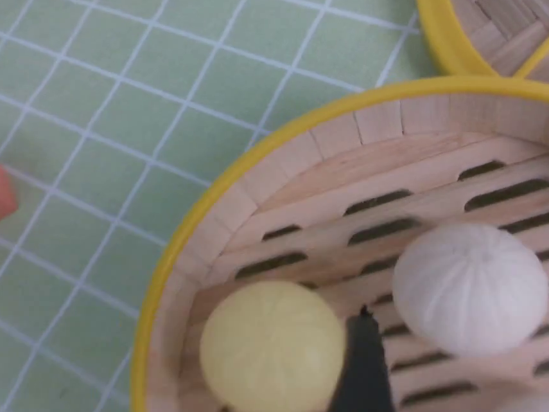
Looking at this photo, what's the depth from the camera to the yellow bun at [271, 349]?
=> 219 mm.
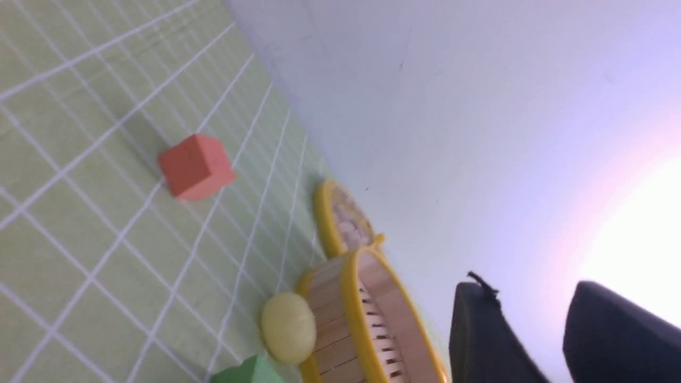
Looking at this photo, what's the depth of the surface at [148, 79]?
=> 401 mm.
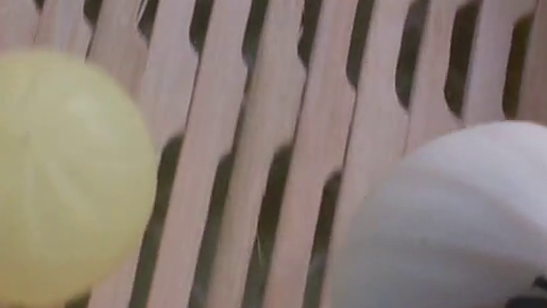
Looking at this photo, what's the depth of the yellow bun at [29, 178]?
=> 198 mm.
